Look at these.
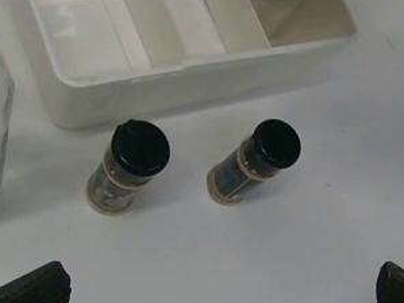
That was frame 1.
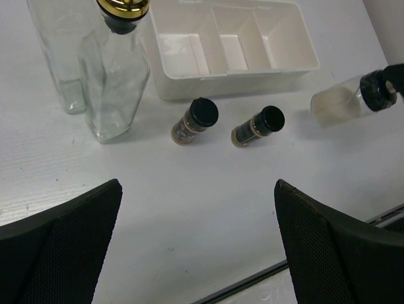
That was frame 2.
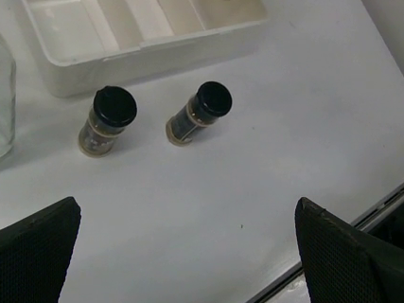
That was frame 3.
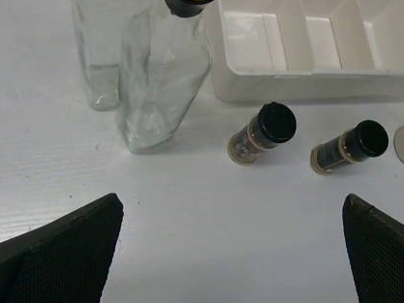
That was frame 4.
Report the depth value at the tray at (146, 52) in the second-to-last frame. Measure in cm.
40.9
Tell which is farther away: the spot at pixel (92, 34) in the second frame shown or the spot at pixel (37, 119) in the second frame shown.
spot at pixel (37, 119) in the second frame shown
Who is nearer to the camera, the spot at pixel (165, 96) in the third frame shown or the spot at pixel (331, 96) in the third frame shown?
spot at pixel (165, 96) in the third frame shown
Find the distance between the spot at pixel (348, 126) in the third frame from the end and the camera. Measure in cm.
59.6
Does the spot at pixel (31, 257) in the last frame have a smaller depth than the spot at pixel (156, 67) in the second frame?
Yes.
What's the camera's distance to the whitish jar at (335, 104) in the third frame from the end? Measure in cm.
40.3
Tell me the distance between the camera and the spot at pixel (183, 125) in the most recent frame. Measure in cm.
44.9
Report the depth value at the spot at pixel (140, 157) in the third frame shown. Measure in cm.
45.1
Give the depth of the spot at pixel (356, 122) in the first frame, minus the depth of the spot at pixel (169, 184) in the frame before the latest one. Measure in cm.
13.7
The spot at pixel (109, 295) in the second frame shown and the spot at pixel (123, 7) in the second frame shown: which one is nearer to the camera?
spot at pixel (123, 7) in the second frame shown
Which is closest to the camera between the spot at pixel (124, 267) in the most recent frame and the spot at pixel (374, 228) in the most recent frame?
spot at pixel (374, 228) in the most recent frame
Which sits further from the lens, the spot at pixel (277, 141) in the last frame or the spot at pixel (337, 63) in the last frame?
spot at pixel (337, 63) in the last frame
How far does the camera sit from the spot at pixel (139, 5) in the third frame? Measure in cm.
51.6
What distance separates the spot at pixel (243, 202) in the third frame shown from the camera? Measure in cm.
49.6
